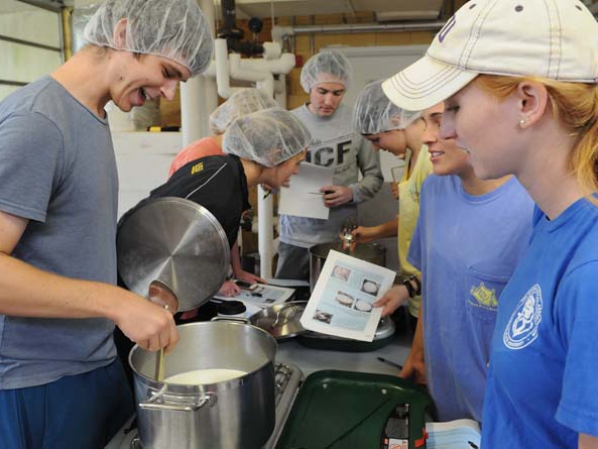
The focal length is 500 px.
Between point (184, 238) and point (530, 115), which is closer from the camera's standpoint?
point (530, 115)

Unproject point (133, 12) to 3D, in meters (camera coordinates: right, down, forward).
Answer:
(-0.33, -0.43, 1.01)

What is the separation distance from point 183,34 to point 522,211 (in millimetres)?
779

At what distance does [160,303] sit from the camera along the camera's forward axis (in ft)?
3.64

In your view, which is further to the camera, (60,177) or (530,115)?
(60,177)

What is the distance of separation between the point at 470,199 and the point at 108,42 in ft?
2.64

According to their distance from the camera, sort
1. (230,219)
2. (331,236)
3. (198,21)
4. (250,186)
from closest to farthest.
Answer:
(198,21), (230,219), (250,186), (331,236)

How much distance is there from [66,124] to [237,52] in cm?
203

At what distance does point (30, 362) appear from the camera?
933mm

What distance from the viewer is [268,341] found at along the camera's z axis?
1004 mm

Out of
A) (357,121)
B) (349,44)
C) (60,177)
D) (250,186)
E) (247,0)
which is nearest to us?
(60,177)

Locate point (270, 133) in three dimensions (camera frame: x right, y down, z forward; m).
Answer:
(-0.09, -0.30, 1.68)

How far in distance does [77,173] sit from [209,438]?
520 mm

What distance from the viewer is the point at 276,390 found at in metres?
1.06

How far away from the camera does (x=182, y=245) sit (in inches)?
45.7

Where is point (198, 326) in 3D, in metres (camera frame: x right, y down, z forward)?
(-0.22, 0.22, 1.06)

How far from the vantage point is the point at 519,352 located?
1.83 ft

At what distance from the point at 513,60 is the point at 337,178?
1.99 m

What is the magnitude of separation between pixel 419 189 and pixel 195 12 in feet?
2.77

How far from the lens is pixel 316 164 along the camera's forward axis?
2.42 meters

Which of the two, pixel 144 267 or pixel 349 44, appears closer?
pixel 144 267

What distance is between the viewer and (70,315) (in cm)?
83

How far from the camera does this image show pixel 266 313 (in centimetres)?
150
